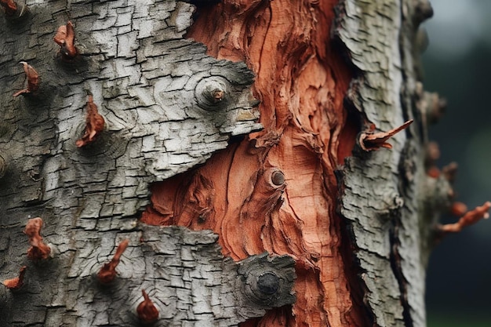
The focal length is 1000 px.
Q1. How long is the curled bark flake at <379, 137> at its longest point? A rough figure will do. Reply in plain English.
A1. I'd say 44 millimeters.

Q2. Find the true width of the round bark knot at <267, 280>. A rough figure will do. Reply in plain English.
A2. roughly 38 millimeters

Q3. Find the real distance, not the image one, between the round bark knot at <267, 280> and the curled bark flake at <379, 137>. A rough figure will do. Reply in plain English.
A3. Roughly 152 millimeters in a straight line.

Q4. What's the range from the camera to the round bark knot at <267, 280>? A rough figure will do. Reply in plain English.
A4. About 681 millimeters.

